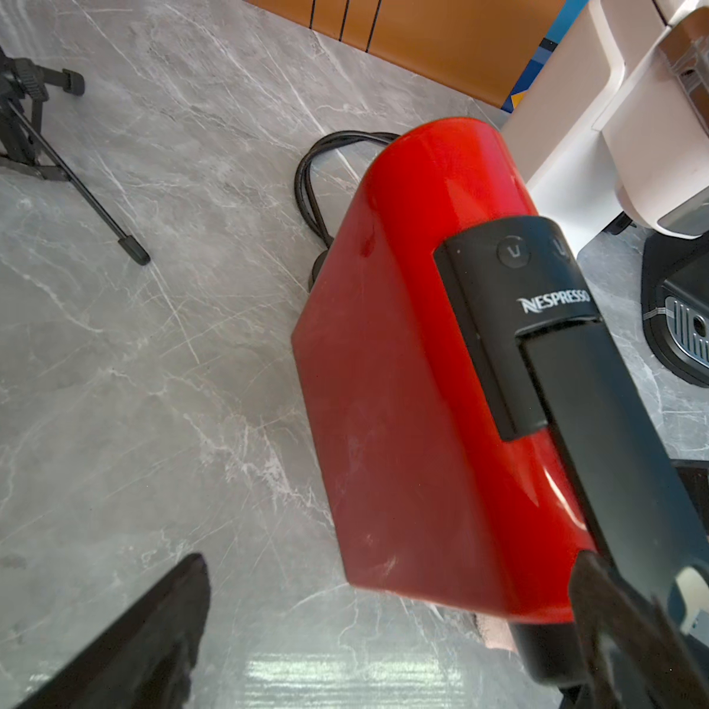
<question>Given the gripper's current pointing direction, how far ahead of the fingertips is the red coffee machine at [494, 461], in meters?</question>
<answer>Close to 0.038 meters.</answer>
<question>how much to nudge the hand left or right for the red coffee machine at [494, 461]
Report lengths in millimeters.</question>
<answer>It's 33 millimeters right.</answer>
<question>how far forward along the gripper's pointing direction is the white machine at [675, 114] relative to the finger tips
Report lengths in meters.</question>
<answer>The white machine at [675, 114] is 0.212 meters ahead.</answer>
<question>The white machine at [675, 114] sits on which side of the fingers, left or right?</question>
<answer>Going by the photo, right.</answer>
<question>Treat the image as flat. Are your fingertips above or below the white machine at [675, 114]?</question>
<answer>In the image, the fingertips are below the white machine at [675, 114].</answer>
